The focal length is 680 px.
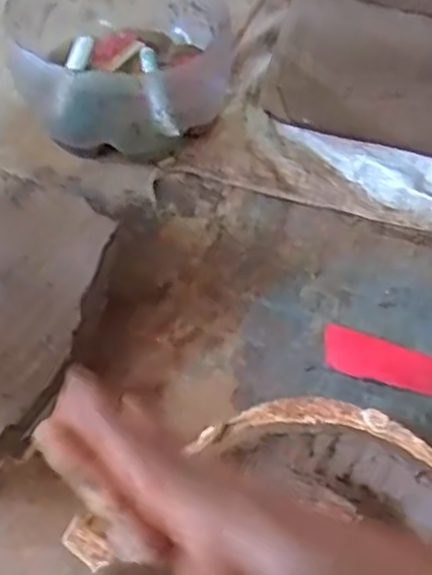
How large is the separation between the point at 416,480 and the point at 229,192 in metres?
0.388

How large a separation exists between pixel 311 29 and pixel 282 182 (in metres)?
0.158

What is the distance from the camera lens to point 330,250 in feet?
2.352

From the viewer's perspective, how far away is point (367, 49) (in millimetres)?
716

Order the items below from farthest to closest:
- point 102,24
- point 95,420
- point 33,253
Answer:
point 102,24 → point 33,253 → point 95,420

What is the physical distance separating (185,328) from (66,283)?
0.124 metres

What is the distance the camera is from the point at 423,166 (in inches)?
30.17

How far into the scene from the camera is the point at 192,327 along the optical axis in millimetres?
661

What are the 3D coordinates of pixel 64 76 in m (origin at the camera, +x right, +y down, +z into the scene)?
(-0.149, -0.207, 0.689)

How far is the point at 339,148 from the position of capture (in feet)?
2.604

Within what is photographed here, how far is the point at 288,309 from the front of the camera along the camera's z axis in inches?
26.63

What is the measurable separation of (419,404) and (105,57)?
0.577 m

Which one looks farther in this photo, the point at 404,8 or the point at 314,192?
the point at 314,192

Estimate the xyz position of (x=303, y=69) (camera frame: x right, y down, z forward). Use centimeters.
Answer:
(9.7, -23.9, 76.5)

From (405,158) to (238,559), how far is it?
630 millimetres

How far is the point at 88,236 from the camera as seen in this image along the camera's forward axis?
63.1 cm

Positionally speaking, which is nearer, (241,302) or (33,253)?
(33,253)

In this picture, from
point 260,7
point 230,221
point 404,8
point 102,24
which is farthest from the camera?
point 260,7

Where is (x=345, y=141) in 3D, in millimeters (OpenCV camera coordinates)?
(150, -169, 799)

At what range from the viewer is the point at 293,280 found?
27.45 inches

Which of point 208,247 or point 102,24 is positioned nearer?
point 208,247

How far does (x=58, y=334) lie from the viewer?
0.587m

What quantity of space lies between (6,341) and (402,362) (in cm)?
35.7
